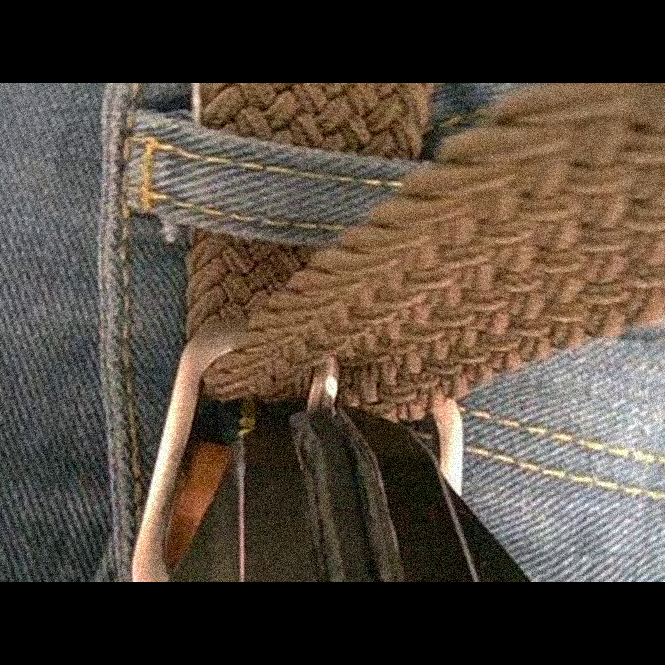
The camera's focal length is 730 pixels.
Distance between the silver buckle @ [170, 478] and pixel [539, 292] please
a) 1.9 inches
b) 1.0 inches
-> a) 1.9 inches
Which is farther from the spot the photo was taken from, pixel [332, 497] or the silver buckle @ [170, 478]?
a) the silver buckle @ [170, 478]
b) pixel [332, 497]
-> a) the silver buckle @ [170, 478]
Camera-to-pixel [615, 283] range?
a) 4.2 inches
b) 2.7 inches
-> b) 2.7 inches
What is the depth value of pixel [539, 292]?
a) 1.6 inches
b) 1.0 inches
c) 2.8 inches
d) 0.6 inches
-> c) 2.8 inches
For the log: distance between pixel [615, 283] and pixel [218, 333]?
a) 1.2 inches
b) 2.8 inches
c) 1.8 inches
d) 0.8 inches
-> c) 1.8 inches
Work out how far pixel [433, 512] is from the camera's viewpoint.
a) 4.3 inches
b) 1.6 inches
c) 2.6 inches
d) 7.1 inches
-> c) 2.6 inches
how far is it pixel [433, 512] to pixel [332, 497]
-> 0.4 inches.
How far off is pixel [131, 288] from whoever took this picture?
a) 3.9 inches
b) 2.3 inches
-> a) 3.9 inches
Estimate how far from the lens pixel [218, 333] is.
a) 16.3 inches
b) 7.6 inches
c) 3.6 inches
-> c) 3.6 inches
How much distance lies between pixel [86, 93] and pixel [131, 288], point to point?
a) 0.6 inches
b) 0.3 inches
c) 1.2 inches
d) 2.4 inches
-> c) 1.2 inches
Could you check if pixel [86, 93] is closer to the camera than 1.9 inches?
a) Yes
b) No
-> b) No
